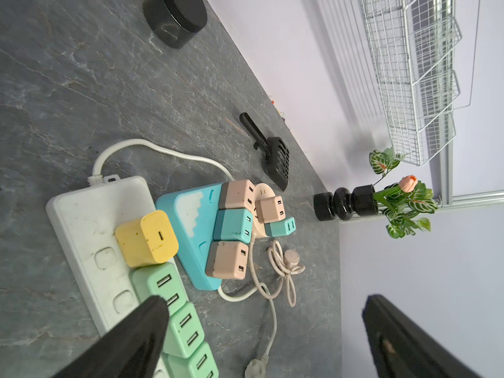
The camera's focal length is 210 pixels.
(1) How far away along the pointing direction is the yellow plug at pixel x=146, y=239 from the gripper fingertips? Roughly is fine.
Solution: 8 cm
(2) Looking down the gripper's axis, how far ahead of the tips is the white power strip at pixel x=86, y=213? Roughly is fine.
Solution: 9 cm
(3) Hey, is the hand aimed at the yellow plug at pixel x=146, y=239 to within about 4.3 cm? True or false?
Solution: False
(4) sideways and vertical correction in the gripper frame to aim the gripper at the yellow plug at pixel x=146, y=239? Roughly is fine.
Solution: 10 cm left, 3 cm down
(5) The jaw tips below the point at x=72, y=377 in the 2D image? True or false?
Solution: False
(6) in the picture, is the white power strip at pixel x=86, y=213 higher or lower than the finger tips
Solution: Higher
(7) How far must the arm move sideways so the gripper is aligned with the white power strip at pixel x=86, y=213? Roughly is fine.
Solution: 15 cm left
